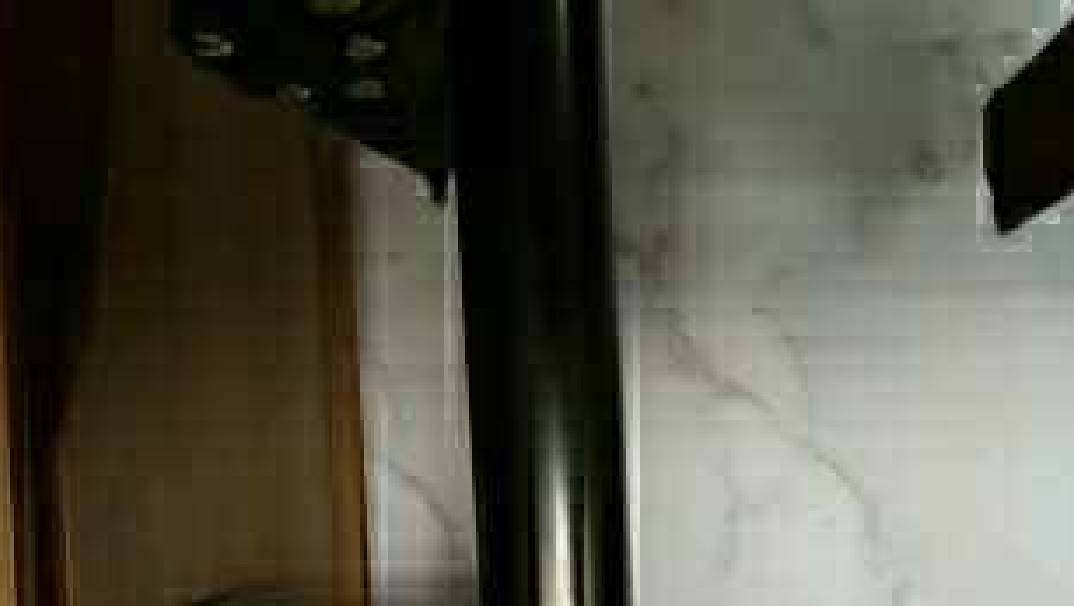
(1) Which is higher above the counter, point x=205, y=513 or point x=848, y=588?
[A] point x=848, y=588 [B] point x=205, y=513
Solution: [B] point x=205, y=513
